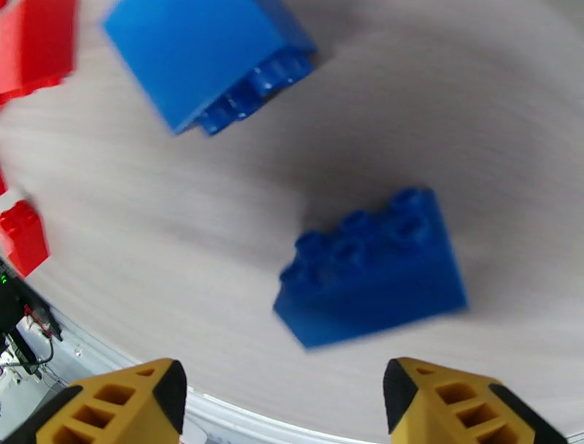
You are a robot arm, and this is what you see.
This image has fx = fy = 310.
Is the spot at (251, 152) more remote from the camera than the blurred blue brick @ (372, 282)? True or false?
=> True
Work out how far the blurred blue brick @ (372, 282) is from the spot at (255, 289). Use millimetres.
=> Around 66 millimetres
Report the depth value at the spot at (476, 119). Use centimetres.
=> Around 6.7 centimetres
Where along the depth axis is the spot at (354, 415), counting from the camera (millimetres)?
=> Around 157 millimetres
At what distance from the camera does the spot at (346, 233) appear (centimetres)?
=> Around 8.2 centimetres
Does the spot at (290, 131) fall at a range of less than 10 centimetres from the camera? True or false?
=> True
